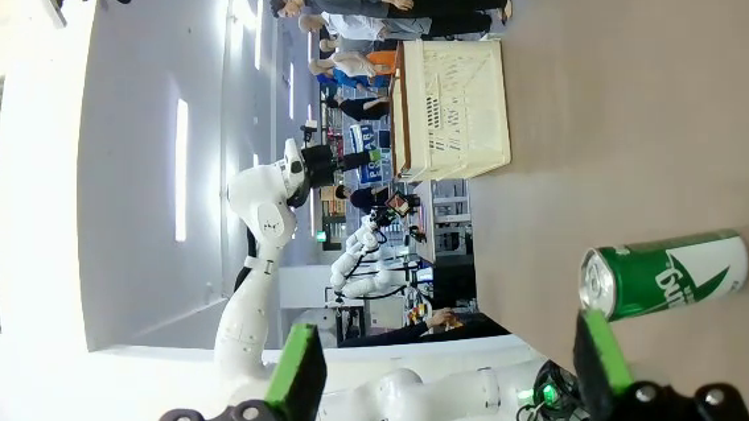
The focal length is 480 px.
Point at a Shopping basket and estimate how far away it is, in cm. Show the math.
Position in the image: (451, 112)
Endpoints: (446, 41), (453, 178)
Apparent size = √((453 − 446)² + (178 − 41)²) = 137 px
True size ≈ 25.2 cm
Distance = focal length × true size ÷ apparent size = 480 × 25.2 ÷ 137 = 88.3 cm
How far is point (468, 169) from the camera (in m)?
0.891
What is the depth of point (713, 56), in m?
0.332
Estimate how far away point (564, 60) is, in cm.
67.8
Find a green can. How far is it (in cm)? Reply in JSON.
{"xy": [665, 272], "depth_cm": 27.8}
